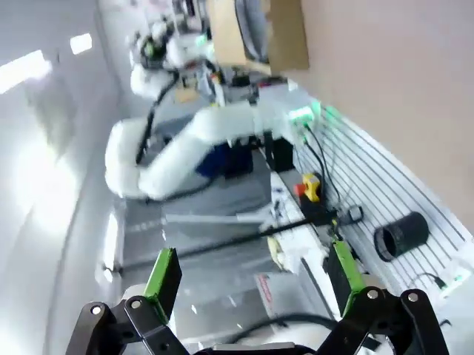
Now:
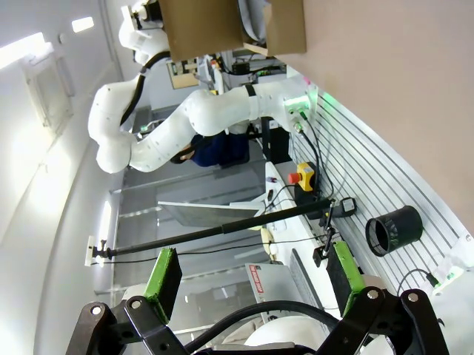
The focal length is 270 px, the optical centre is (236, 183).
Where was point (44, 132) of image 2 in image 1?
[49, 151]
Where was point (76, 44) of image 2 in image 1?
[75, 64]
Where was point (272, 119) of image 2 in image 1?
[275, 131]
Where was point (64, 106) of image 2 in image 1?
[66, 123]
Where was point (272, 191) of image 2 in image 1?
[278, 202]
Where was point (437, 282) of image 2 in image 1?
[444, 284]
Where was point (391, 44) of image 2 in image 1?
[393, 59]
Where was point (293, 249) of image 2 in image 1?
[302, 258]
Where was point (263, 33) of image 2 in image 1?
[265, 50]
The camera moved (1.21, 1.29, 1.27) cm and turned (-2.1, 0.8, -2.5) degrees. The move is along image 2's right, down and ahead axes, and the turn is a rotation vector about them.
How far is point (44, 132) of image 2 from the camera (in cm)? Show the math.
Same point in image 1: (49, 151)
Lens distortion: too large to triangulate
Estimated depth: about 215.3 cm
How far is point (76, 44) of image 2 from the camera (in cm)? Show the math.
Same point in image 1: (75, 64)
Lens distortion: too large to triangulate
Estimated depth: about 301.0 cm
